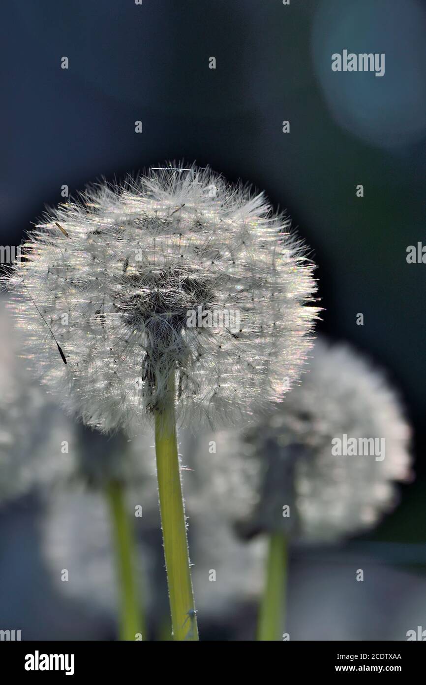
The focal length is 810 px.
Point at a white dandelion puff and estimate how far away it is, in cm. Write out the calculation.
Pixel: (310, 456)
Endpoints: (240, 526), (392, 388)
Span in the image = sqrt((392 - 240)^2 + (526 - 388)^2) = 205 px
Physical span: about 4.1 cm
Distance = focal length * physical span / span in the image = 810 * 4.1 / 205 = 16.2 cm
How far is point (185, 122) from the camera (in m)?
0.171
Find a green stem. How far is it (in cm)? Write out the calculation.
Pixel: (173, 523)
Endpoints: (169, 377), (184, 637)
Span in the image = sqrt((184 - 169)^2 + (637 - 377)^2) = 260 px
Physical span: about 4.2 cm
Distance = focal length * physical span / span in the image = 810 * 4.2 / 260 = 13.1 cm
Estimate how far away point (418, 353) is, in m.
0.174
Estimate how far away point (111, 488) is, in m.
0.163
